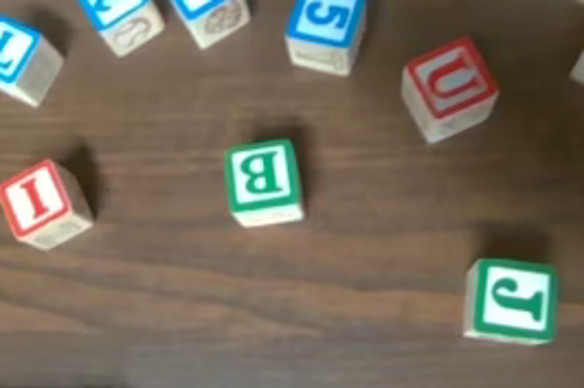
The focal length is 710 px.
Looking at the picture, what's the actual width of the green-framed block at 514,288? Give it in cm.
3.4 cm
